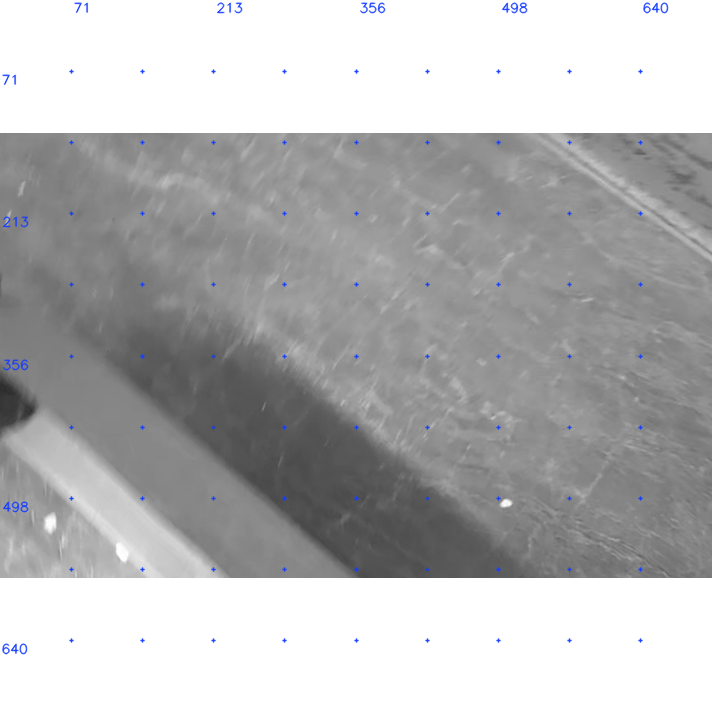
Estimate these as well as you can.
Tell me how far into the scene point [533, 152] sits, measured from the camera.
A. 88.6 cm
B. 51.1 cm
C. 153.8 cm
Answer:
B. 51.1 cm
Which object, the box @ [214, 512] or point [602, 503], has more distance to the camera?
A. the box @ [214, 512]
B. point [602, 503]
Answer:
B. point [602, 503]
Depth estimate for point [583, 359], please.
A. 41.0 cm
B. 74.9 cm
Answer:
A. 41.0 cm
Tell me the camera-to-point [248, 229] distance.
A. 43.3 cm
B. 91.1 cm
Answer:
A. 43.3 cm
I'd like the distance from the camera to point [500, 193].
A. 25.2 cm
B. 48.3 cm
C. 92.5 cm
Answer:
B. 48.3 cm
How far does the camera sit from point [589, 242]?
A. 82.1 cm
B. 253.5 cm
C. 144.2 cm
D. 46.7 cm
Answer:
D. 46.7 cm
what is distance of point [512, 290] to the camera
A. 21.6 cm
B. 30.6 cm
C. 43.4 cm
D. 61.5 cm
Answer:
C. 43.4 cm
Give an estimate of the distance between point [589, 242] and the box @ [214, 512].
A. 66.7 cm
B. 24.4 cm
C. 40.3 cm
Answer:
C. 40.3 cm
